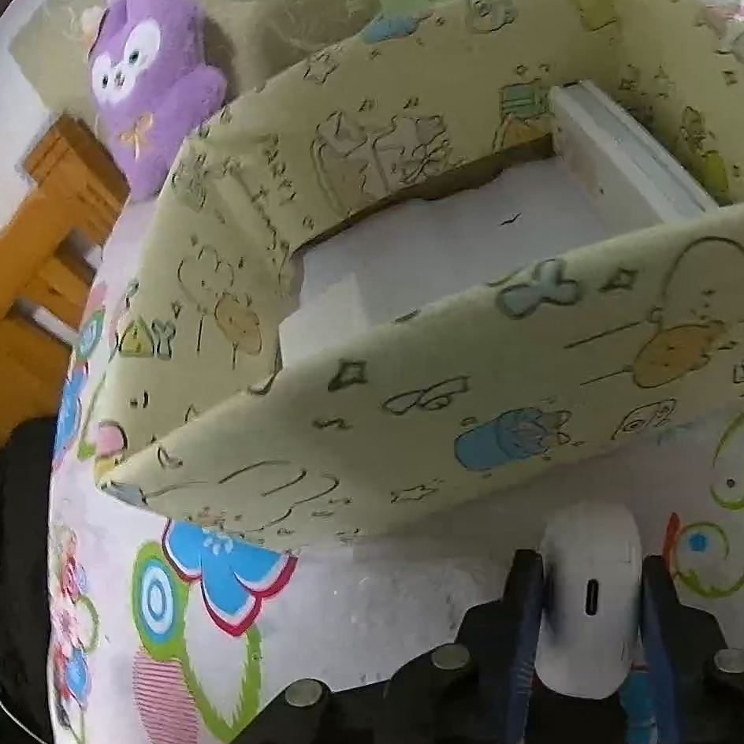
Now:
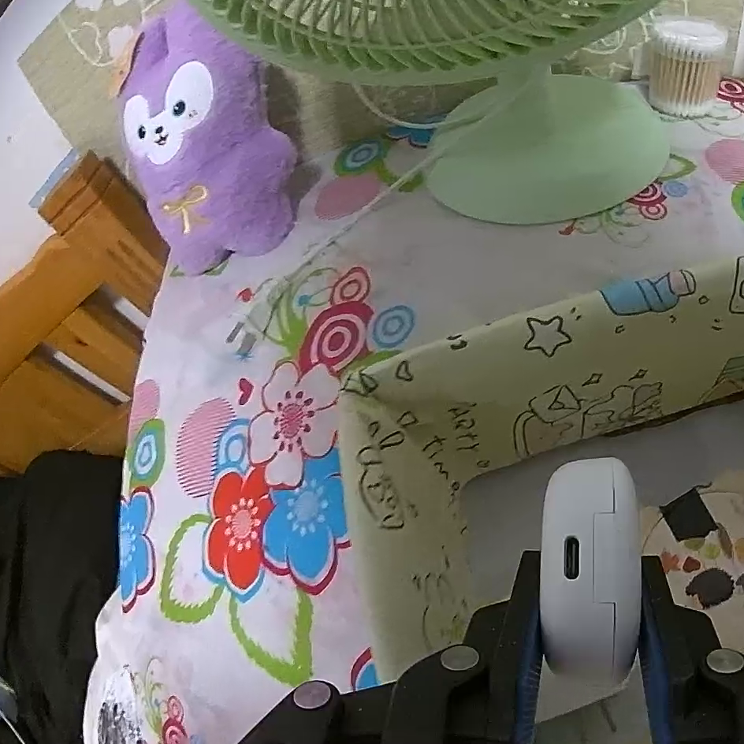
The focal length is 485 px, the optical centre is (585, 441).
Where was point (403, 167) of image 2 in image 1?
hidden
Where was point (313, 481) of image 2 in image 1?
hidden
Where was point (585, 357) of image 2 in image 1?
[353, 83]
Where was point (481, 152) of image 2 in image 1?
hidden
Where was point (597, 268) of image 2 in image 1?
hidden
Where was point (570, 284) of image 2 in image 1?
hidden
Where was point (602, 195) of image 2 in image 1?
hidden
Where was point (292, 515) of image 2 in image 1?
hidden
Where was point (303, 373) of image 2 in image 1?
hidden
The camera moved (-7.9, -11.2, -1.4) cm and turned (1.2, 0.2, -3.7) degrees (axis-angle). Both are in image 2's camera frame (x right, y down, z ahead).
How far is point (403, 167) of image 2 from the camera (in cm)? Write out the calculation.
In image 1: hidden, so can't triangulate
Depth ≈ 30.4 cm
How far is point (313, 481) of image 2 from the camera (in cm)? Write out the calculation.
In image 1: hidden, so can't triangulate
Depth ≈ 22.1 cm
